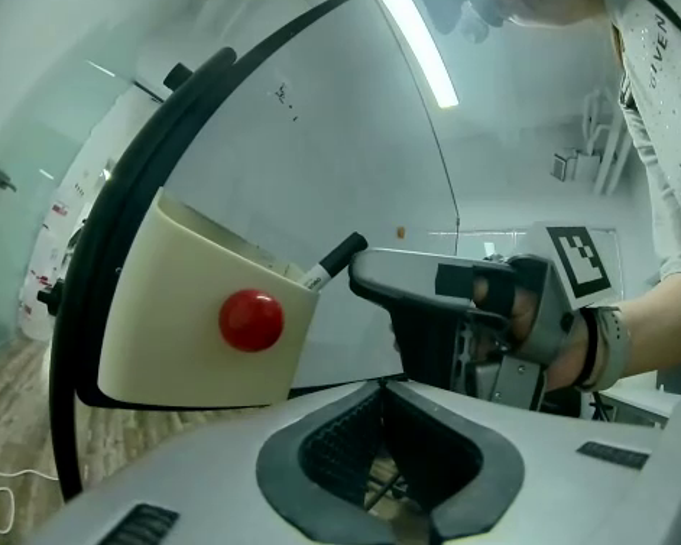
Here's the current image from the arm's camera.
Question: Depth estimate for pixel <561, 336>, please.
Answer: Roughly 9.2 cm

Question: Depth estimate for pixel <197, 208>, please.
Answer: Roughly 18.3 cm

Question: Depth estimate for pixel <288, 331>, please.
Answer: Roughly 13.8 cm

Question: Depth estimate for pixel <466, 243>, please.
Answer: Roughly 255.4 cm

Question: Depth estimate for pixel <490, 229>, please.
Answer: Roughly 237.0 cm

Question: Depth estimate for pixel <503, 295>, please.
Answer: Roughly 11.3 cm

